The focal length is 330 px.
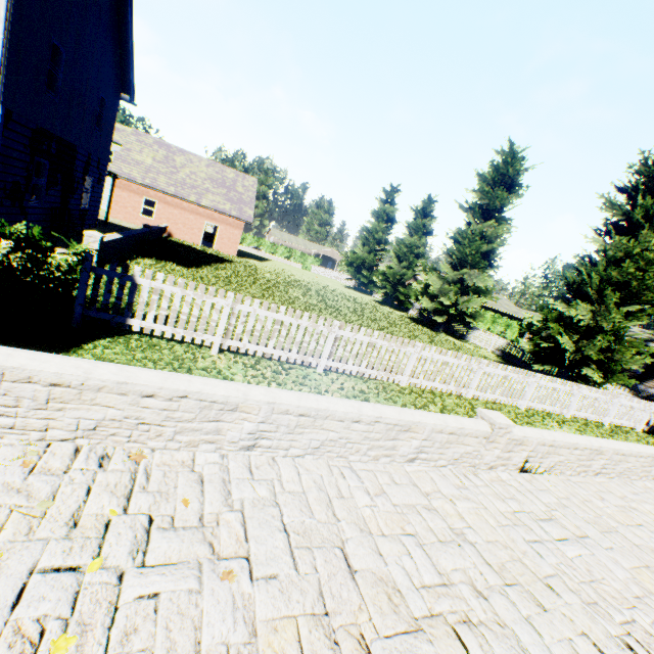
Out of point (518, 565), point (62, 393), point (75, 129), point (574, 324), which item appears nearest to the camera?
point (62, 393)

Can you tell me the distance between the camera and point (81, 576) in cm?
222

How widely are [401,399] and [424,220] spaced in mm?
24619

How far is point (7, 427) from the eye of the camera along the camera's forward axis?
3045mm

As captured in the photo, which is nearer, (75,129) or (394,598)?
(394,598)

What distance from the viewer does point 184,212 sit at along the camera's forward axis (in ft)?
91.7

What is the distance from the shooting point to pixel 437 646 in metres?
2.55

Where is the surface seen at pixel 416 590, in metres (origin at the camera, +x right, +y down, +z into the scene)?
(0.81, 2.39, 2.97)

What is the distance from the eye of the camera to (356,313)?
62.5 ft

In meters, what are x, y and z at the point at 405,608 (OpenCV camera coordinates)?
(0.66, 2.38, 2.76)

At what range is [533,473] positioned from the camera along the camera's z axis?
6.17 meters

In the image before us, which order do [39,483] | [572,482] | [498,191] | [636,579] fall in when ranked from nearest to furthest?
1. [39,483]
2. [636,579]
3. [572,482]
4. [498,191]

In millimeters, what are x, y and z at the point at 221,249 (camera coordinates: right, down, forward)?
(-9637, -7030, 29797)

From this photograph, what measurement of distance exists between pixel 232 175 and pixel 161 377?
1317 inches

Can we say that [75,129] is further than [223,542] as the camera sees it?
Yes

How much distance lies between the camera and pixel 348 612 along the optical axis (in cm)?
258

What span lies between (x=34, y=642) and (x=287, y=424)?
8.37ft

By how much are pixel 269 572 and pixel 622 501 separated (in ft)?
23.9

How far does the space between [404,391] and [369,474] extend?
165 inches

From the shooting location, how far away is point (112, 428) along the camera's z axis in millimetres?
3361

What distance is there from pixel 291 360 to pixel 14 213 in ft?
33.3

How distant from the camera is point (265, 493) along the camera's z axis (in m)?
3.49

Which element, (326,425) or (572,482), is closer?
(326,425)
